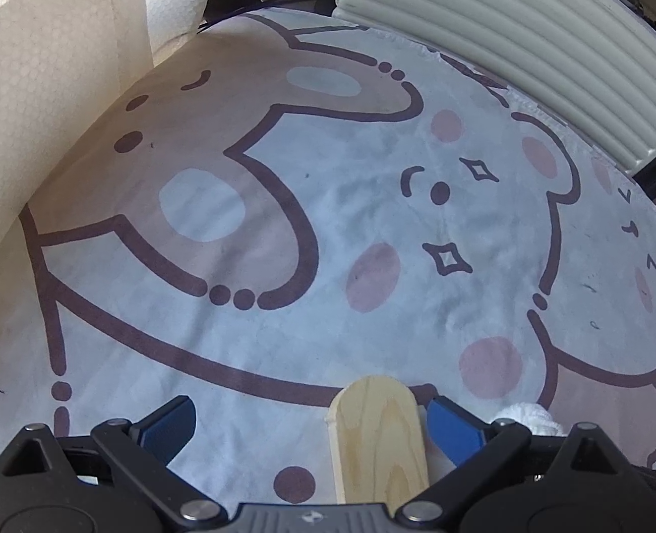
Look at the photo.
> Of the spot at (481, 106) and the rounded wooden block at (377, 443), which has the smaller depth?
The closer one is the rounded wooden block at (377, 443).
